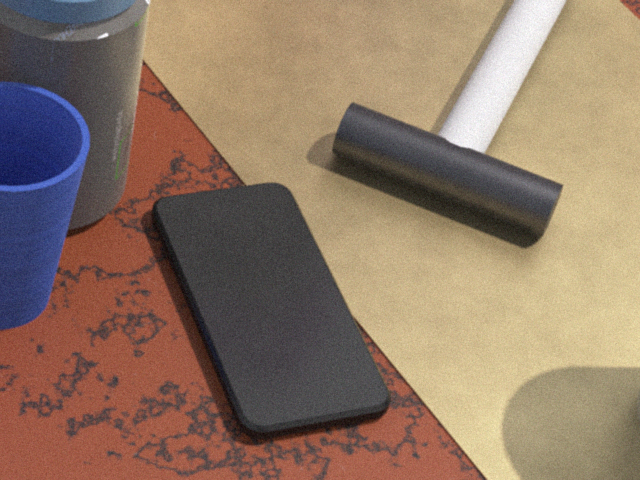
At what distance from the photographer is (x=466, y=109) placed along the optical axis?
0.97 meters

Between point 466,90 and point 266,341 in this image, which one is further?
point 466,90

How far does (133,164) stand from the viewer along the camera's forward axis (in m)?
0.94

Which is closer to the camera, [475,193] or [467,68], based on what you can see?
[475,193]

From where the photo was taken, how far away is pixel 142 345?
863mm

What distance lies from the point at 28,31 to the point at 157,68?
18.3cm

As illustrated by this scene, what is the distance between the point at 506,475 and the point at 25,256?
22.4 centimetres

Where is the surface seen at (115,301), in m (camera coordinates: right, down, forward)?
(-0.091, 0.027, 0.878)

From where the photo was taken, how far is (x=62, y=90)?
835mm

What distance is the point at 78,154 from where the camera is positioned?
32.19 inches

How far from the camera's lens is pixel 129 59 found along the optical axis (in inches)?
33.30

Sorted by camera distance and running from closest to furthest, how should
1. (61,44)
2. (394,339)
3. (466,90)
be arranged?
(61,44) < (394,339) < (466,90)

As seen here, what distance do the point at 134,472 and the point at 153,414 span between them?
0.03 meters

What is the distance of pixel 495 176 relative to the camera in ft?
3.08

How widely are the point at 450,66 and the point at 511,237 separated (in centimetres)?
12.6

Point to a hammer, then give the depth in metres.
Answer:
(467, 132), 0.959 metres

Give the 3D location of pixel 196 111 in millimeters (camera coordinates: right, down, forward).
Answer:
(-61, -64, 976)

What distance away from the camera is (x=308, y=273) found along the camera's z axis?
2.944 feet
